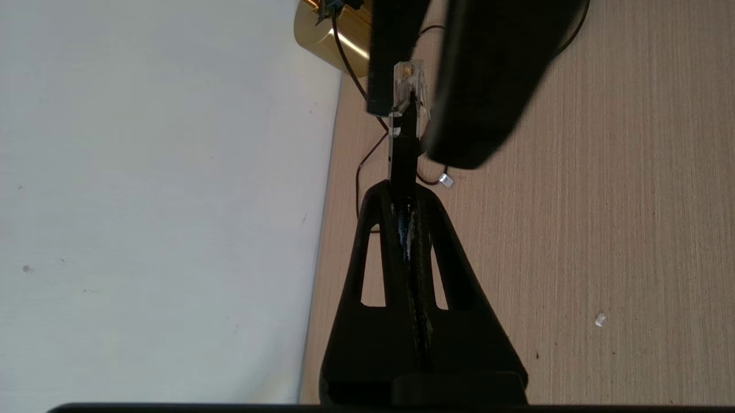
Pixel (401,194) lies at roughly 0.119 metres from the camera.
